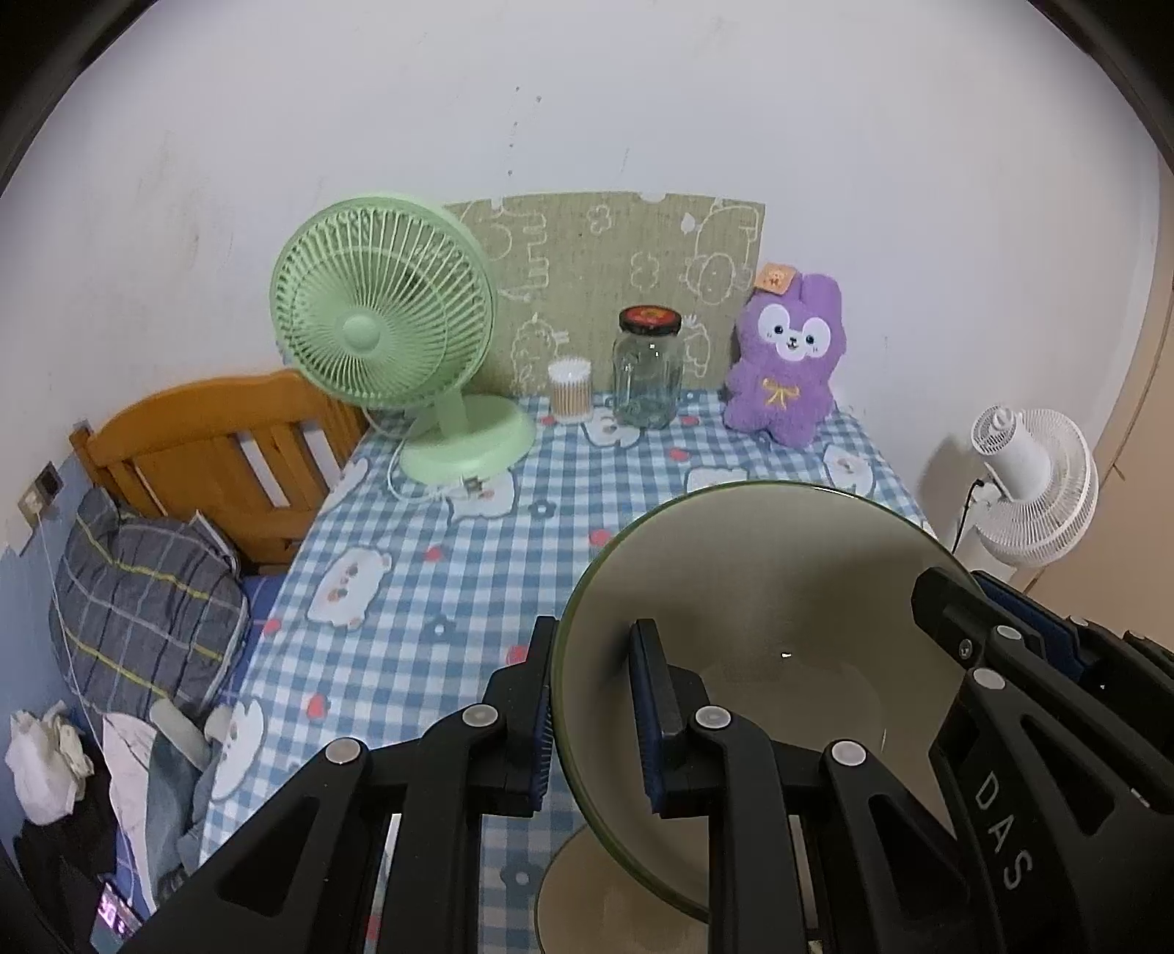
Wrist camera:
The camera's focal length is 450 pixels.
> Edge to edge, how wide is the jar?
a: 0.04 m b: 0.08 m
b
